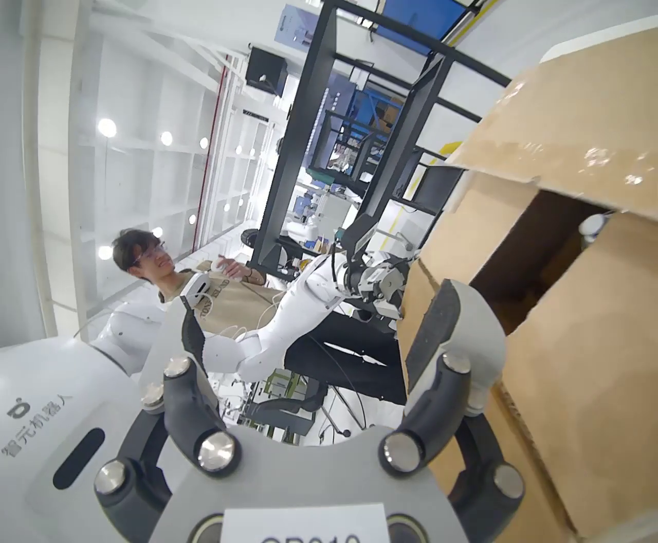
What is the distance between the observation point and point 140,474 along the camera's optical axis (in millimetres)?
63

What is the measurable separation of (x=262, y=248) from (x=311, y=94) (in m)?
0.522

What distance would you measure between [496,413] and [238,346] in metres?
0.593

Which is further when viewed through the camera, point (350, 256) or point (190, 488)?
point (350, 256)

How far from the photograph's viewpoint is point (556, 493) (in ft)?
0.359

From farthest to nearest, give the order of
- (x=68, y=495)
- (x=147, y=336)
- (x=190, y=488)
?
(x=147, y=336)
(x=68, y=495)
(x=190, y=488)

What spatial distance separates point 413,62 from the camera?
10.887ft

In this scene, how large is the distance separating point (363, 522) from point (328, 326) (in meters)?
0.997

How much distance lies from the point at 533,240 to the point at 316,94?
86.5 centimetres

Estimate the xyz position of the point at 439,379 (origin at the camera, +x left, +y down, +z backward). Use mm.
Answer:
(-33, 30, -71)

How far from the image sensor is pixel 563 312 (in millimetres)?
143

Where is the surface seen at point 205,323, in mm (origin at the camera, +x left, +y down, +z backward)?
(431, 185, -910)

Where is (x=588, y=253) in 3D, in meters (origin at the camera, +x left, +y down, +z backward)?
(-0.158, -0.013, -0.139)

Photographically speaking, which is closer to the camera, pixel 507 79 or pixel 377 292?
pixel 377 292

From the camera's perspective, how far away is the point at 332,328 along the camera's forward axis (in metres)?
1.036

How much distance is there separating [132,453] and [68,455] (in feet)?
1.108

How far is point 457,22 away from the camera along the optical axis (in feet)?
8.466

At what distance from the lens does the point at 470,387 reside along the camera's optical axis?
0.078m

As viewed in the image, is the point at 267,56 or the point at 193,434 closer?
the point at 193,434

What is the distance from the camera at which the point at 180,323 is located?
0.097m

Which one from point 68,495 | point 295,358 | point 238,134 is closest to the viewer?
point 68,495

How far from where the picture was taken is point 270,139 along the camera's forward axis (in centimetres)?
503.6

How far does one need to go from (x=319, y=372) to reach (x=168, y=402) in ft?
3.071
